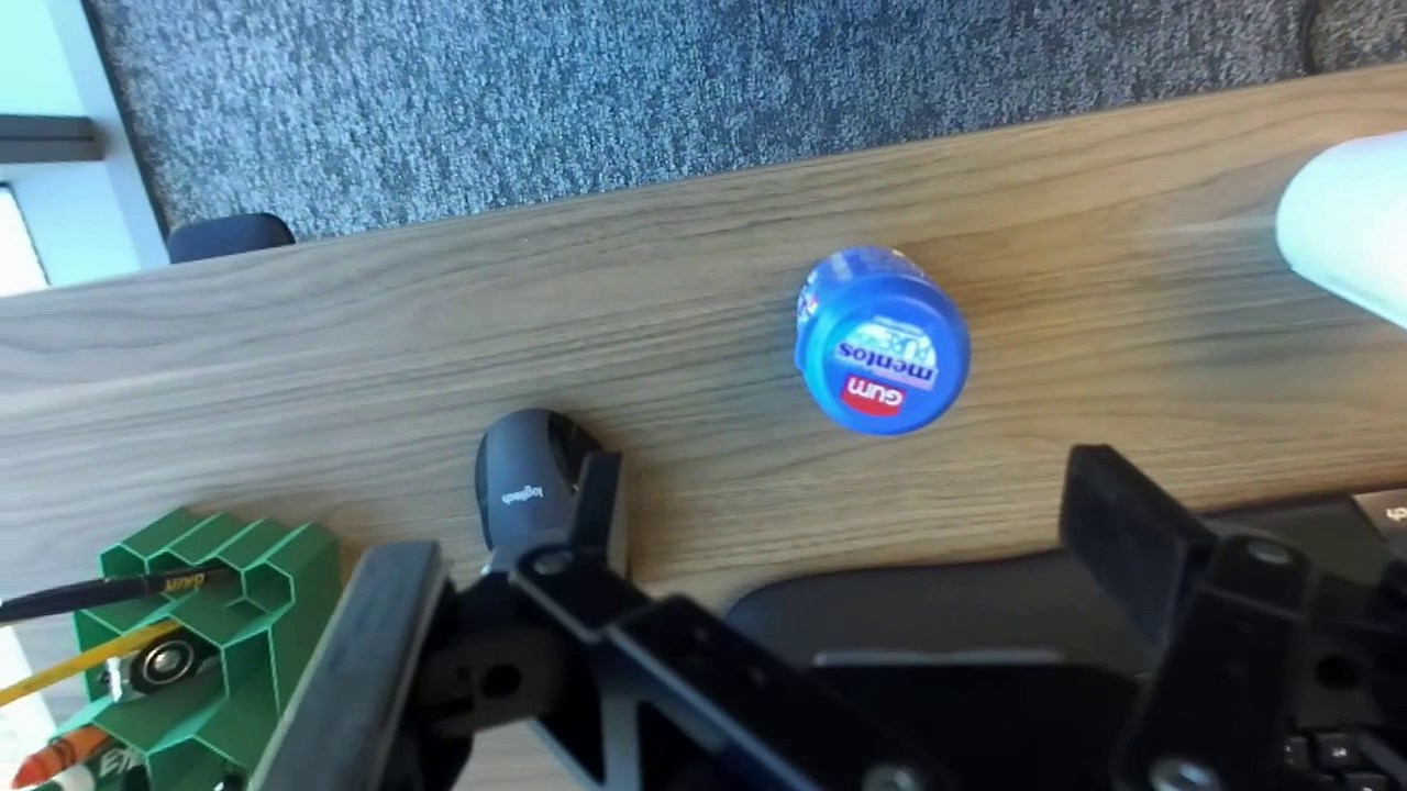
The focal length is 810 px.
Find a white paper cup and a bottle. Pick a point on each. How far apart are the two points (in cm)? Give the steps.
White paper cup: at (1341, 215), depth ~ 28.3 cm
Bottle: at (882, 327), depth ~ 26.0 cm
Gap across the image ~ 17.1 cm
Depth gap = 28.3 - 26.0 = 2.3 cm
Straight-line distance = sqrt(gap across the image**2 + depth gap**2) = sqrt(17.1**2 + 2.3**2) = 17.3 cm
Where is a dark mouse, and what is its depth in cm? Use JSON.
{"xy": [534, 446], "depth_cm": 37.0}
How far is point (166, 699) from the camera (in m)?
0.396
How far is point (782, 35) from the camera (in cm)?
100.9
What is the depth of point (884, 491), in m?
0.384
